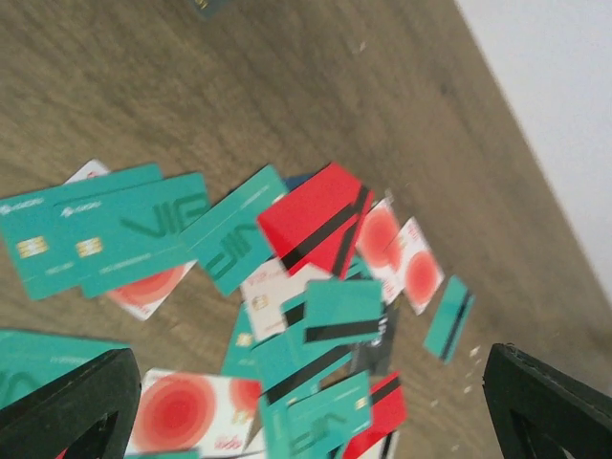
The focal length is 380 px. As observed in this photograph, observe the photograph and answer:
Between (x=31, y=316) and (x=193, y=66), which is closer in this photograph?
(x=31, y=316)

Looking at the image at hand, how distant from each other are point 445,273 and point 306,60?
0.854 ft

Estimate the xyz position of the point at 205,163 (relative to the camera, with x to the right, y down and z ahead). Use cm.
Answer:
(-7.0, -4.6, 24.9)

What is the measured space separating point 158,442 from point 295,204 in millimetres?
184

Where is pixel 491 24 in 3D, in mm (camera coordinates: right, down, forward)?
(202, -231, 411)

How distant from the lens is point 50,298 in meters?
0.20

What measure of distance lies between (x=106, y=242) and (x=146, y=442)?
0.13 meters

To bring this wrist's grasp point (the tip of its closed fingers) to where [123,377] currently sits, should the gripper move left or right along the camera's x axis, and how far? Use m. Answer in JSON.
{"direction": "left", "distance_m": 0.045}

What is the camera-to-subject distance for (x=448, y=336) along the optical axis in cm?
41.3

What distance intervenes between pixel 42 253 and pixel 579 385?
0.23 m

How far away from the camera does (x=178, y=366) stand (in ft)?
0.79

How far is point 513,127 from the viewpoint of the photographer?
0.49m

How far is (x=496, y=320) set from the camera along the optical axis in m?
0.48

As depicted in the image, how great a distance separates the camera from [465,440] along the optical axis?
1.447 feet

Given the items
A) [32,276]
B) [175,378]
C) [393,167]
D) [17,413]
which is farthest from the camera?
[393,167]

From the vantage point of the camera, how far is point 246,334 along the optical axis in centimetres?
26.9

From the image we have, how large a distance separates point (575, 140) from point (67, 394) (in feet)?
1.91

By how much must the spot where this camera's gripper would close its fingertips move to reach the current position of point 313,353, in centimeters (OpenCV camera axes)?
(0.2, 6.3, 20.7)

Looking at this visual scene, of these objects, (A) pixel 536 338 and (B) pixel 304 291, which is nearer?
(B) pixel 304 291

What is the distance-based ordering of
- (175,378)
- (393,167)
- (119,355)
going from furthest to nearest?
(393,167)
(175,378)
(119,355)

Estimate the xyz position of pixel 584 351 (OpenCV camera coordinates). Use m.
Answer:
(0.486, 0.209, 0.654)

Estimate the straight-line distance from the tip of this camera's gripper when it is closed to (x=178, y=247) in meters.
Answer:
0.17

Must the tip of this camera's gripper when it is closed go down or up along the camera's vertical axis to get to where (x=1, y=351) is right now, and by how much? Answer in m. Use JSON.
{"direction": "down", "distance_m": 0.025}

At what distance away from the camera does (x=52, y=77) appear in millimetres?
198

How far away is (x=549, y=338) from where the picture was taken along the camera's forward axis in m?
0.57

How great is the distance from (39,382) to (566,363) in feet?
2.35
